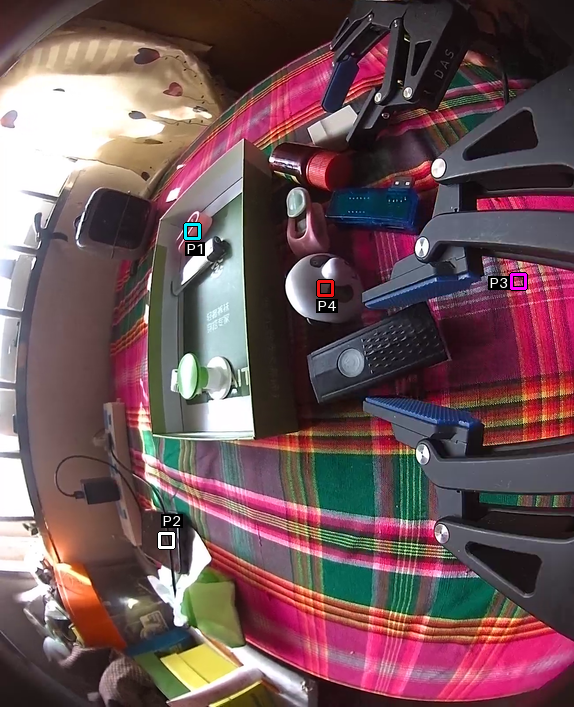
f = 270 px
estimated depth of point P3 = 9.4 cm.
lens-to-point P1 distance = 24.3 cm.
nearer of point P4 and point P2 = Point P4.
